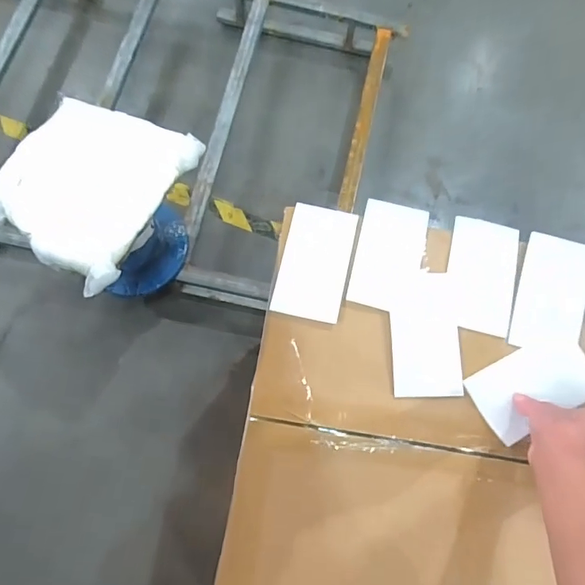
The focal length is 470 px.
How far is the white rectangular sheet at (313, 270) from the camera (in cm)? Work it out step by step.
Edge pixels: (326, 208), (302, 318)
Physical span ≈ 13.4 cm
Span in pixels = √((326 − 302)² + (318 − 208)²) = 113 px
Distance = focal length × physical span ÷ span in pixels = 470 × 13.4 ÷ 113 = 55.7 cm
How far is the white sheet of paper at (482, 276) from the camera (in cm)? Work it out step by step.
Edge pixels: (487, 221), (472, 330)
Physical span ≈ 13.2 cm
Span in pixels = √((487 − 472)² + (330 − 221)²) = 110 px
Distance = focal length × physical span ÷ span in pixels = 470 × 13.2 ÷ 110 = 56.4 cm
